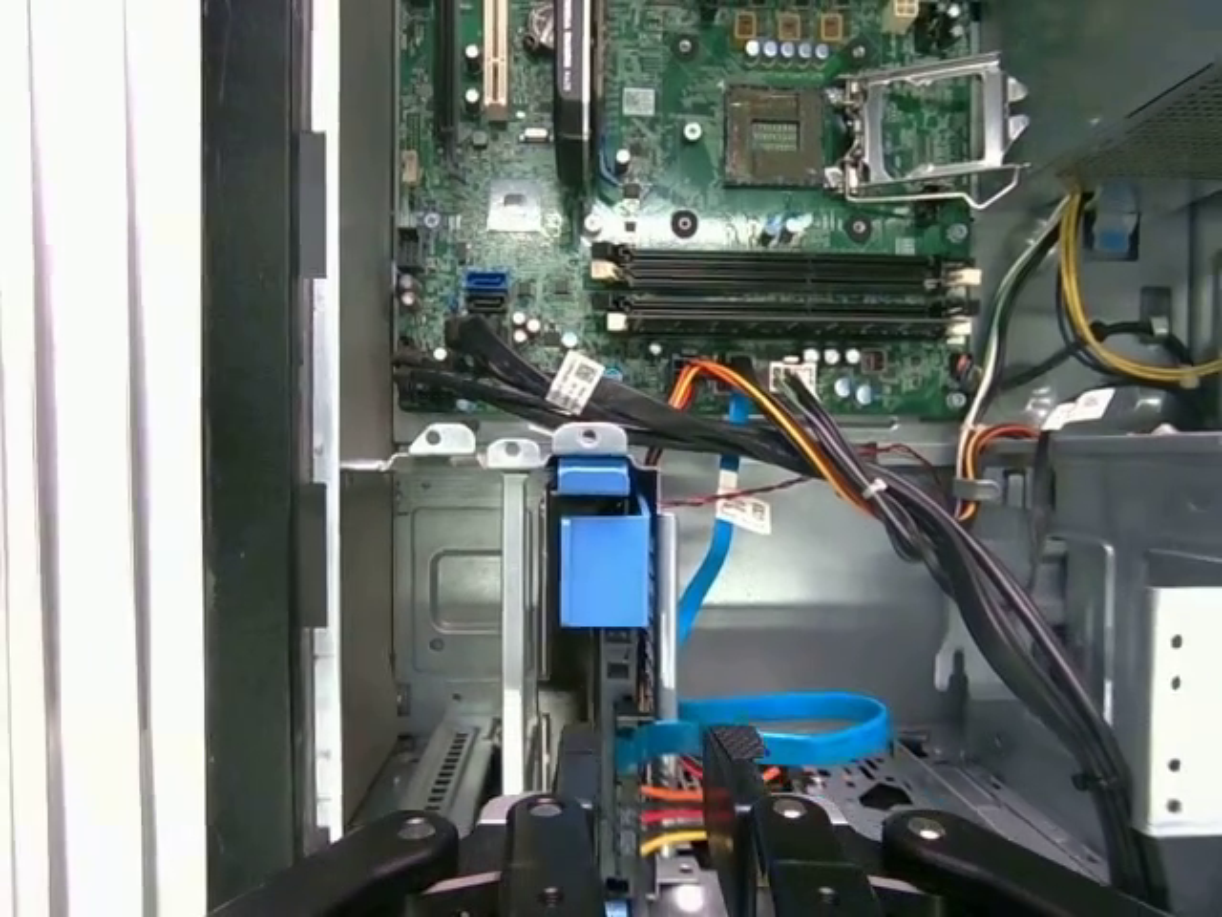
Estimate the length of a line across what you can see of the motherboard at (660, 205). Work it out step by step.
Physical size ≈ 24.5 cm
Endpoints: (397, 201), (970, 210)
Size in the image = √((970 − 397)² + (210 − 201)²) = 573 px
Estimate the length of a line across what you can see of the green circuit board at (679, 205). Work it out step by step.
Physical size ≈ 24.4 cm
Endpoints: (398, 201), (968, 211)
Size in the image = √((968 − 398)² + (211 − 201)²) = 570 px
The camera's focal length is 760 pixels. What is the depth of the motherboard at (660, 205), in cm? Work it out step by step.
Depth = focal length × physical size / size in the image = 760 × 24.5 / 573 = 32.5 cm
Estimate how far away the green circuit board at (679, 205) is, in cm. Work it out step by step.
Depth = focal length × physical size / size in the image = 760 × 24.4 / 570 = 32.5 cm
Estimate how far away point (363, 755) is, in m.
0.26
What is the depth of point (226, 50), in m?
0.16
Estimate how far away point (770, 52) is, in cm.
31.6
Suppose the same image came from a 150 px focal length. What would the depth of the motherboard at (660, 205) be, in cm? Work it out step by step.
Depth = focal length × physical size / size in the image = 150 × 24.5 / 573 = 6.4 cm
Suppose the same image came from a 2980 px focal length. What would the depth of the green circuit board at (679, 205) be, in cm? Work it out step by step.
Depth = focal length × physical size / size in the image = 2980 × 24.4 / 570 = 127.6 cm
